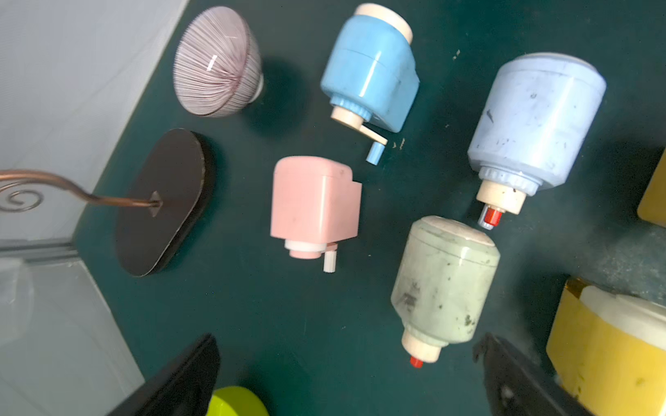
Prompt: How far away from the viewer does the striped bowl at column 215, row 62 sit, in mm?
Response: 340 millimeters.

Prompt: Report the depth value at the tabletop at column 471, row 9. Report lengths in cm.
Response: Around 23.0 centimeters.

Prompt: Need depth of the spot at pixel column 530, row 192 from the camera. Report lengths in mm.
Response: Around 153 millimeters.

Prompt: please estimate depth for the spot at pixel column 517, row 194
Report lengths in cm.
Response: Roughly 15.4 centimeters.

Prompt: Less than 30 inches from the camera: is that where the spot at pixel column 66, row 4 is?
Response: Yes

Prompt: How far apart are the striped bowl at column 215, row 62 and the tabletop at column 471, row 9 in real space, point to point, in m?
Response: They're about 0.287 meters apart.

